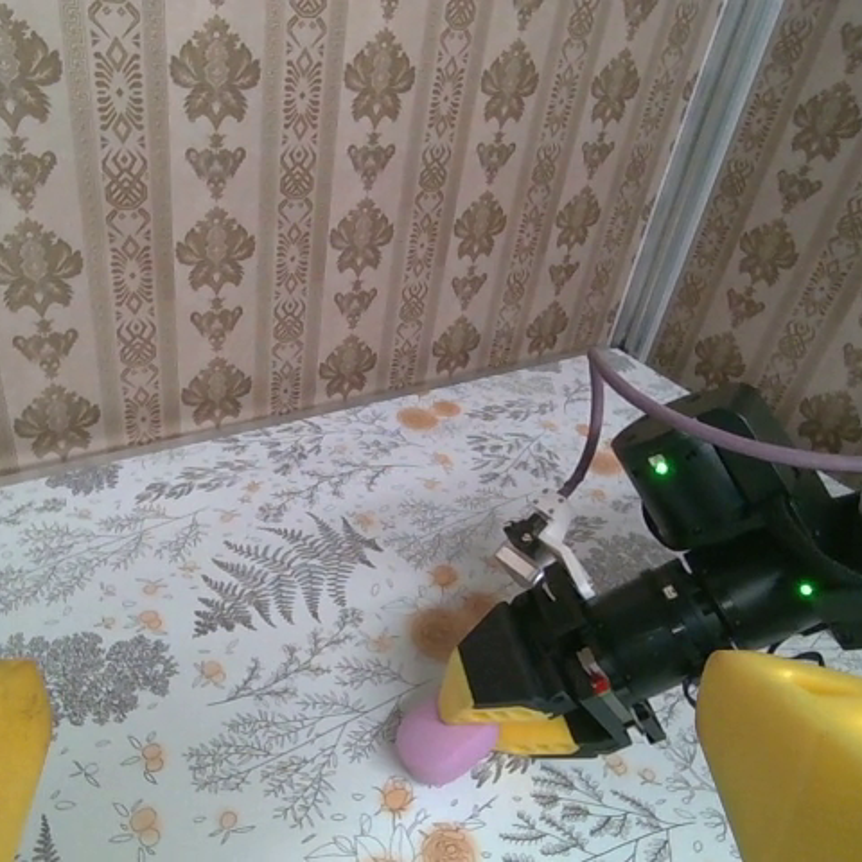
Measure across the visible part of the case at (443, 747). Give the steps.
Physical size ≈ 4.7 cm
Opposite edges: (397, 728), (478, 763)
Size in the image = √((478 − 397)² + (763 − 728)²) = 88 px
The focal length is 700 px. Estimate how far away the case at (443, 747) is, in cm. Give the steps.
Depth = focal length × physical size / size in the image = 700 × 4.7 / 88 = 37.4 cm
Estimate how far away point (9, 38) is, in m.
0.436
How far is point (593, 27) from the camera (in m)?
0.653
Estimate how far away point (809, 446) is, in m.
0.769
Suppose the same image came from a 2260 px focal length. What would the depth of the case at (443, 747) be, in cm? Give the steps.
Depth = focal length × physical size / size in the image = 2260 × 4.7 / 88 = 120.7 cm
